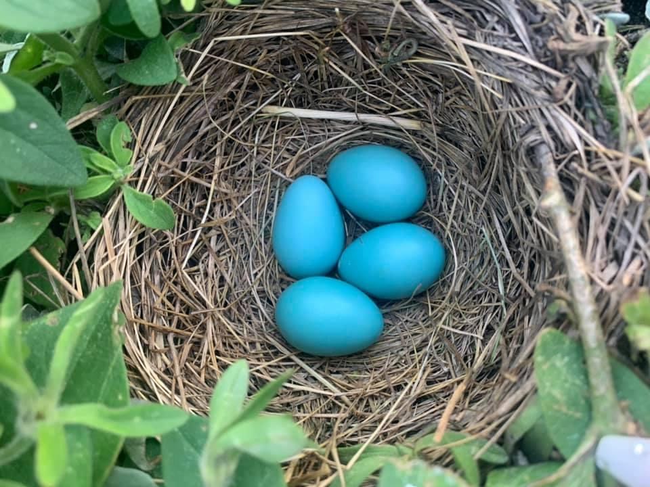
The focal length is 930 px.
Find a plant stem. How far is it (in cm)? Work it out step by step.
Pixel: (581, 302)
Opposite edges: (543, 143), (614, 431)
Apparent span = √((614 - 543)² + (431 - 143)²) = 297 px
Real span ≈ 6.5 cm
Distance = focal length · real span / apparent span = 930 · 6.5 / 297 = 20.4 cm
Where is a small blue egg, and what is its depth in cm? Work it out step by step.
Pixel: (327, 317)
Opposite edges: (275, 308), (382, 328)
Apparent span = √((382 - 275)² + (328 - 308)²) = 109 px
Real span ≈ 3.1 cm
Distance = focal length · real span / apparent span = 930 · 3.1 / 109 = 26.4 cm
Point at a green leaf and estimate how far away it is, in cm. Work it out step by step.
Pixel: (124, 418)
Opposite edges: (56, 415), (185, 421)
Apparent span = √((185 - 56)² + (421 - 415)²) = 129 px
Real span ≈ 2.5 cm
Distance = focal length · real span / apparent span = 930 · 2.5 / 129 = 18.0 cm
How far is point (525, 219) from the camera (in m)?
0.248
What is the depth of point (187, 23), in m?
0.248
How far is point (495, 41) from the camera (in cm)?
23.8
